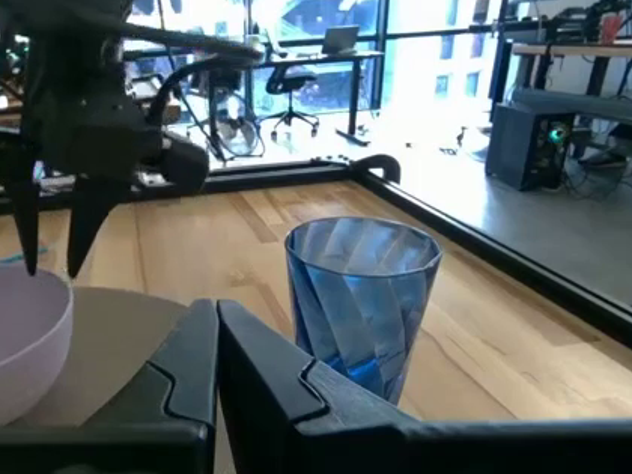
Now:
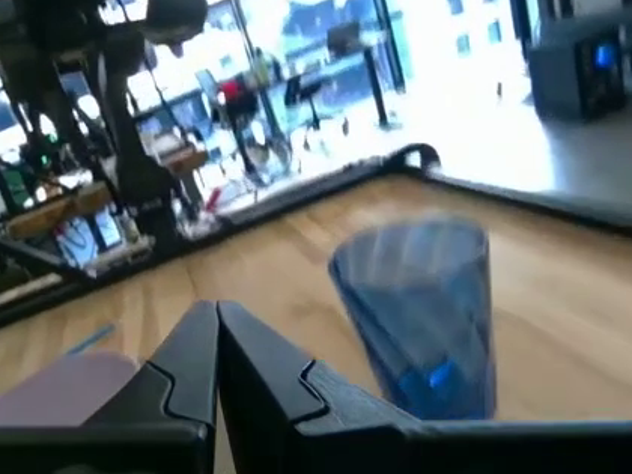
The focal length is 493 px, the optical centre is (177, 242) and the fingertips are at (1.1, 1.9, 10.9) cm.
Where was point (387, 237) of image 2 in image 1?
[346, 226]
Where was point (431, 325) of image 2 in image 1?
[367, 318]
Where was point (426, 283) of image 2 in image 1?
[375, 276]
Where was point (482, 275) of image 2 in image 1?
[427, 282]
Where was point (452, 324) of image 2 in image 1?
[387, 321]
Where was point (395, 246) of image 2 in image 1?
[352, 236]
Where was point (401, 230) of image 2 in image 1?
[361, 224]
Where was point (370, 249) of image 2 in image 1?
[328, 234]
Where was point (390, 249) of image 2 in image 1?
[347, 238]
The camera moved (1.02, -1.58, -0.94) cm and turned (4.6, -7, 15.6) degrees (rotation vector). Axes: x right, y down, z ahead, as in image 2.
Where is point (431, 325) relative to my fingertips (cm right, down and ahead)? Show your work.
Match in image 1: (367, 318)
Lens distortion: small
With the camera's turn undone = (367, 318) rotated by (-4.6, 7, -15.6) degrees = (462, 298)
Parallax in x = 462 - 431 = 31 px
Pixels from centre = 462 - 177 = 285 px
Depth = (focal length × move right - pixels from centre × move ahead) / parallax = (493 × 1.02 - 285 × (-0.94)) / 31 = (502.86 - (-267.9)) / 31 = 770.76 / 31 = 24.9 cm
Right of the camera = (x - centre x) × depth / focal length = (431 - 177) × 24.9 / 493 = 12.8 cm
Down from the camera = (y - centre y) × depth / focal length = (325 - 242) × 24.9 / 493 = 4.2 cm
From the fingertips = (right, down, depth) - fingertips = (12.8, 4.2, 24.9) - (1.1, 1.9, 10.9) = (11.7, 2.3, 14.0) cm
Between the fingers? no
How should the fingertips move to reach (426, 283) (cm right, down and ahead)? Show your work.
Match in image 1: (375, 276)
Lens distortion: small
With the camera's turn undone = (375, 276) rotated by (-4.6, 7, -15.6) degrees = (457, 252)
Parallax in x = 457 - 426 = 31 px
Pixels from centre = 457 - 177 = 280 px
Depth = (focal length × move right - pixels from centre × move ahead) / parallax = (493 × 1.02 - 280 × (-0.94)) / 31 = (502.86 - (-263.2)) / 31 = 766.06 / 31 = 24.7 cm
Right of the camera = (x - centre x) × depth / focal length = (426 - 177) × 24.7 / 493 = 12.5 cm
Down from the camera = (y - centre y) × depth / focal length = (283 - 242) × 24.7 / 493 = 2.1 cm
From the fingertips = (right, down, depth) - fingertips = (12.5, 2.1, 24.7) - (1.1, 1.9, 10.9) = (11.4, 0.2, 13.8) cm
Between the fingers? no
